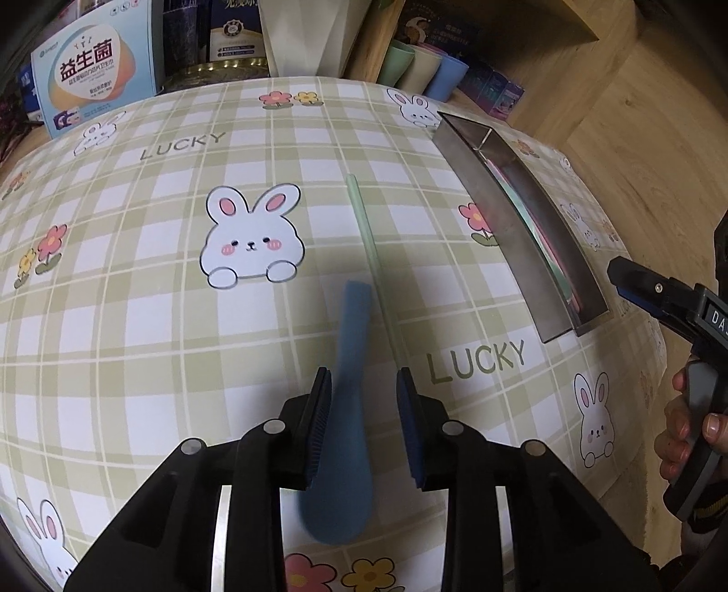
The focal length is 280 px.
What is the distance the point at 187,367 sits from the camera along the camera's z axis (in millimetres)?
131

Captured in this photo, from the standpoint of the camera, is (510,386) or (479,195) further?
(479,195)

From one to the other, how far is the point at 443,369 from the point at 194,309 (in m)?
0.16

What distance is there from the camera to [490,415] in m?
0.16

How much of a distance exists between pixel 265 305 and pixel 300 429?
96mm

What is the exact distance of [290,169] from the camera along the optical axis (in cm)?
21.6

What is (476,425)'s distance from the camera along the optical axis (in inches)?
6.22

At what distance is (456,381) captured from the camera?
168 millimetres

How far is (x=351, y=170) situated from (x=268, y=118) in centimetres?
12.7

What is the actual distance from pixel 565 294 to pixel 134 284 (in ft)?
1.07

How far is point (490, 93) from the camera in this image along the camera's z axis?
1.599 feet

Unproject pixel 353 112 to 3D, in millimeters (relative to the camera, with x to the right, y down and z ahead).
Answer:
(-11, -237, 291)

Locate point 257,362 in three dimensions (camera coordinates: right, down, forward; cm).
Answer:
(-5.7, 3.2, 14.4)

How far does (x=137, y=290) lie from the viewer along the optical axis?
0.14 metres

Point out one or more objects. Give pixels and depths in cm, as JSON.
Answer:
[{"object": "tray", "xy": [510, 227], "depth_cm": 21.9}, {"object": "blue spoon", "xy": [347, 410], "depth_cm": 13.9}, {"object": "green chopstick", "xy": [368, 246], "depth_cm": 19.8}]

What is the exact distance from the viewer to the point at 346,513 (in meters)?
0.11

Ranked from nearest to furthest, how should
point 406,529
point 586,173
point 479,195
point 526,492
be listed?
point 526,492 < point 406,529 < point 479,195 < point 586,173

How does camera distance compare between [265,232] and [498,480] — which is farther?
[265,232]
